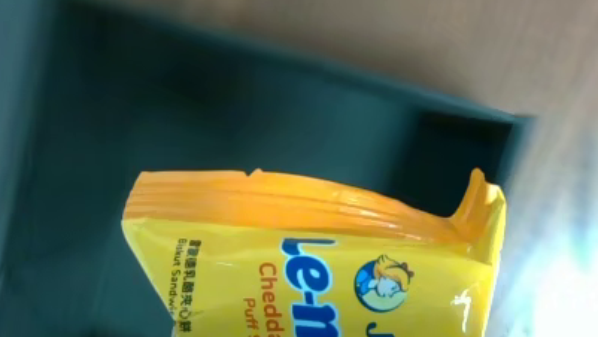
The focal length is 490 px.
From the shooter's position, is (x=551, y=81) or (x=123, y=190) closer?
(x=551, y=81)

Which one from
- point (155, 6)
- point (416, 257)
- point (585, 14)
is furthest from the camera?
point (155, 6)

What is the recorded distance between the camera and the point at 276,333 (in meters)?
0.07

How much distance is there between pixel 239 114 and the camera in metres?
0.26

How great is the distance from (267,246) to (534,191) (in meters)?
0.19

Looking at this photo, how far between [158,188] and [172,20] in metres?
0.21

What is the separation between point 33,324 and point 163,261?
0.20 metres

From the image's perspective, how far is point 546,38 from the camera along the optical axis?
222 mm

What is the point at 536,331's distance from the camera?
0.23 m

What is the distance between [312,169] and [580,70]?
0.14 metres

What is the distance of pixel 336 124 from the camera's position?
0.802 ft

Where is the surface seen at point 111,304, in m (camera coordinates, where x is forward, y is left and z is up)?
(0.280, 0.108, -0.079)

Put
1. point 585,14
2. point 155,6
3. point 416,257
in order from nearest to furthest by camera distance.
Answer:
point 416,257, point 585,14, point 155,6

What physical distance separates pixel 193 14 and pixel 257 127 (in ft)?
0.23

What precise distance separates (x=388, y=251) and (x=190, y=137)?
210mm

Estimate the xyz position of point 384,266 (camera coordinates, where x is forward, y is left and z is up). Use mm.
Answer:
(68, -12, -14)

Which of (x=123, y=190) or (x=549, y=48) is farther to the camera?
(x=123, y=190)

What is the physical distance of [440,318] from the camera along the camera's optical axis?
69 millimetres

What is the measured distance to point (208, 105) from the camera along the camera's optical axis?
0.26 meters

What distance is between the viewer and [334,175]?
0.807 ft

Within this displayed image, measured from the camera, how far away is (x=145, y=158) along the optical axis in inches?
10.68

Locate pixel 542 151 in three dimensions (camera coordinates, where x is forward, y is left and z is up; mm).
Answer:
(224, -116, 8)

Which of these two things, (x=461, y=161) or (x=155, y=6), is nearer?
(x=461, y=161)
